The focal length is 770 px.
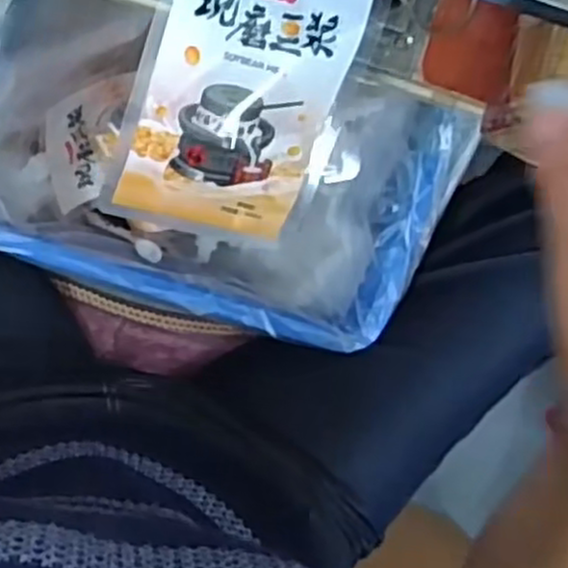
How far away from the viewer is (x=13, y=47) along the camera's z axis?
51.9cm

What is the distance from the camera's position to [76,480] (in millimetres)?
411

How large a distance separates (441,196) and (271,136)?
0.253 meters

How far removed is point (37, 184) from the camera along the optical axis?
577 mm

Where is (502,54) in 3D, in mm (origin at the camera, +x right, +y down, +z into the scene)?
(118, -129, 440)

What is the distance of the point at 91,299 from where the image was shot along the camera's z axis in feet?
2.115

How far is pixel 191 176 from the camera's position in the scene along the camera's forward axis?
0.389 metres

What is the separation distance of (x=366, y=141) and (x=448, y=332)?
161 millimetres

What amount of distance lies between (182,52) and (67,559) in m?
0.230

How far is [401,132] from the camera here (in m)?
0.622

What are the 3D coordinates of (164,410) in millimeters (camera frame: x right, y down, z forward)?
(-85, 86, 531)

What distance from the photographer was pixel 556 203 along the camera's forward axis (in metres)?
0.315

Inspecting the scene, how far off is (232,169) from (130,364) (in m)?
0.309

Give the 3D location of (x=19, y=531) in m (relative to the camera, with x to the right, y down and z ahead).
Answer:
(-0.096, 0.089, 0.272)

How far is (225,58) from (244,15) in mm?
22

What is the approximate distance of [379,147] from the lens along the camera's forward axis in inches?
24.57

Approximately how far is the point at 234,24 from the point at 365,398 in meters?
0.352

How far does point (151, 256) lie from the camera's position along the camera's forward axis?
612mm
